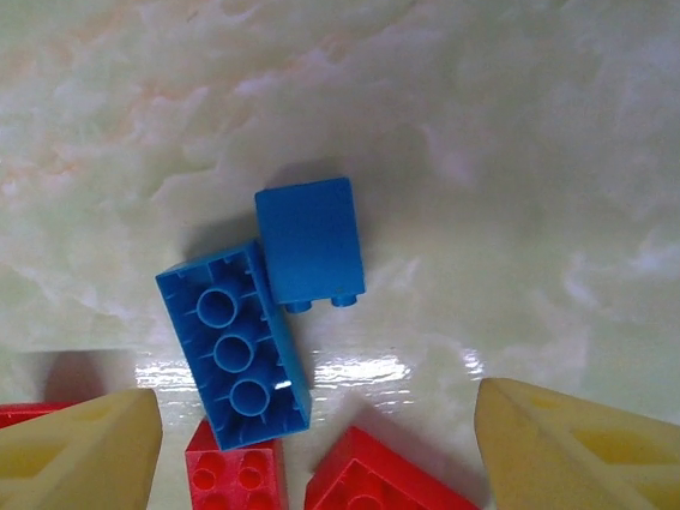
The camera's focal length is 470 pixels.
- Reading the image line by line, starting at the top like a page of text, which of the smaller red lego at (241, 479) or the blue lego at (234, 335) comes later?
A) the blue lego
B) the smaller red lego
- B) the smaller red lego
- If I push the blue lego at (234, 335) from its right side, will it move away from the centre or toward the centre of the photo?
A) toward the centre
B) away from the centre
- B) away from the centre
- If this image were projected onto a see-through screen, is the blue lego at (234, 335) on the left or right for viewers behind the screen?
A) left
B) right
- B) right
